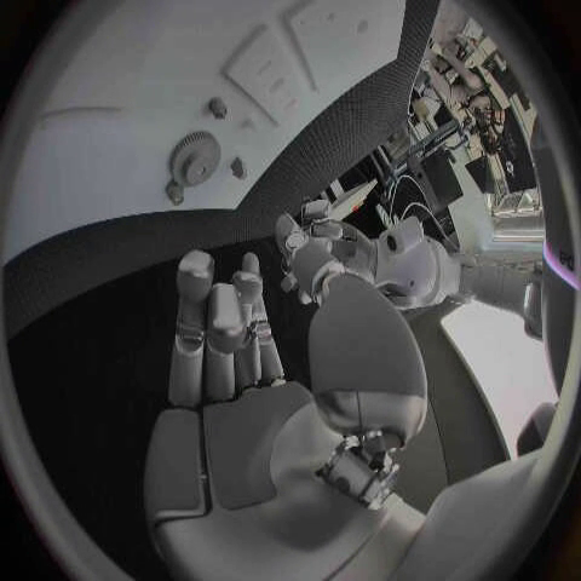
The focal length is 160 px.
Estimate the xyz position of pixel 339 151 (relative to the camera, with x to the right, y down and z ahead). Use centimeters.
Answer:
(14.5, -30.0, 37.1)

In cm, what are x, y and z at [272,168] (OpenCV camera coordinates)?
(-2.5, -18.6, 28.2)

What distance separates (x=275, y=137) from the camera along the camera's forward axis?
0.206m

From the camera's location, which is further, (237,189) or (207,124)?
(237,189)

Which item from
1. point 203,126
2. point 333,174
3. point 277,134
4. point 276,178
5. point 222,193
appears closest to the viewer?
point 203,126

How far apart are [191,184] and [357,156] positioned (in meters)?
0.547

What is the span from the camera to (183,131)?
0.366ft

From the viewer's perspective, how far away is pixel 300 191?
48.1 centimetres

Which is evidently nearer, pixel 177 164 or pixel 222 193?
pixel 177 164

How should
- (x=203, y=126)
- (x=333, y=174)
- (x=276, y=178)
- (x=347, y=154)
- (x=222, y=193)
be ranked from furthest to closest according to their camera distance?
(x=333, y=174)
(x=347, y=154)
(x=276, y=178)
(x=222, y=193)
(x=203, y=126)

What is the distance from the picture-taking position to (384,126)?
33.7 cm

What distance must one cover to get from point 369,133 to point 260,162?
13.71 inches

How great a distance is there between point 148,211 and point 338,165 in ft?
1.679

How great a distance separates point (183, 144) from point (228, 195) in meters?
0.140

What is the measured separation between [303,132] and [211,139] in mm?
169

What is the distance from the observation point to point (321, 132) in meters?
0.255

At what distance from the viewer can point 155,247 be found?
0.225 meters

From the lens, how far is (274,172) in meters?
0.296

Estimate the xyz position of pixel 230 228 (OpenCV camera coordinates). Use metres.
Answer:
(-0.140, -0.125, 0.390)

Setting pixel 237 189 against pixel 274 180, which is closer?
pixel 237 189

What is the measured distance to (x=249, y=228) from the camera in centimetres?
48.5

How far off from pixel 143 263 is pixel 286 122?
0.303 meters

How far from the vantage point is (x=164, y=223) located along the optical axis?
20.0 centimetres
